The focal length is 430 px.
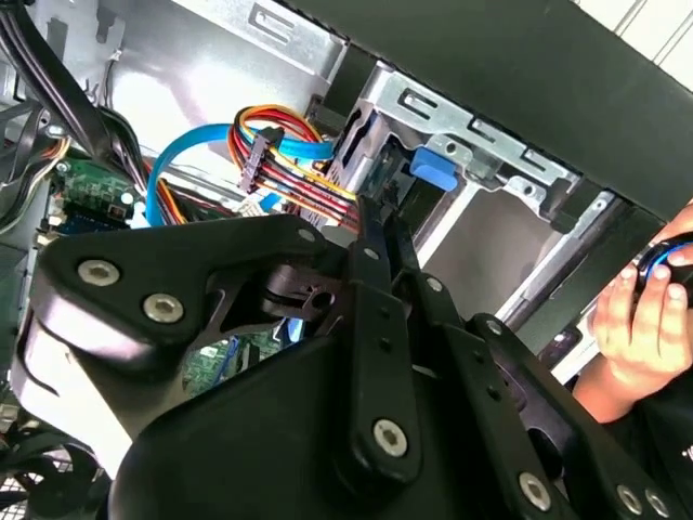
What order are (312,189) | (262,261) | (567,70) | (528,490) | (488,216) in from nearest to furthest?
(528,490), (262,261), (567,70), (312,189), (488,216)

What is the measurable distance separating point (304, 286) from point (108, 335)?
5.2cm

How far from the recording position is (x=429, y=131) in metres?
0.133

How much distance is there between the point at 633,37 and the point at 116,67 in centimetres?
34.0

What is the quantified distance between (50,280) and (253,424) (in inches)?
1.52

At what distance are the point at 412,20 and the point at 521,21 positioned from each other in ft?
0.098

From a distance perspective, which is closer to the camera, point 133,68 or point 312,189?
point 312,189

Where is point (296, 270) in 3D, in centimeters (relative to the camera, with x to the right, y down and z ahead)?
(-1.2, 0.3, 10.9)

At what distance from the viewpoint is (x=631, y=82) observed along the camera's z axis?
126mm

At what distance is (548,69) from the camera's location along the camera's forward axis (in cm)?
12.2

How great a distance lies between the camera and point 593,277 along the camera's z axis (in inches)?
6.43

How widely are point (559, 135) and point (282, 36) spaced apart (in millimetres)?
89

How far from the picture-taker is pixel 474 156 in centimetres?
15.2

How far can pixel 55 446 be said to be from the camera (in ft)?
1.135

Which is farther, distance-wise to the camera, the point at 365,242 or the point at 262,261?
the point at 365,242

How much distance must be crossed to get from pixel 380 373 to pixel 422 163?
0.091 meters

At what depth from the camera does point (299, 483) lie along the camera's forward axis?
6.0cm

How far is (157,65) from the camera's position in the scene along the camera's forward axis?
26.8 centimetres

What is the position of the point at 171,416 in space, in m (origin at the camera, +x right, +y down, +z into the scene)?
(-0.025, 0.023, 0.061)

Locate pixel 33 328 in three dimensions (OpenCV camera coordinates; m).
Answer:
(-0.053, 0.012, 0.072)

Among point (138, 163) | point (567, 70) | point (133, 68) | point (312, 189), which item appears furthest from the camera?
point (133, 68)

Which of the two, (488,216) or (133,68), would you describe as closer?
(488,216)

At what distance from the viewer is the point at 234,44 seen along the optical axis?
26.5 centimetres
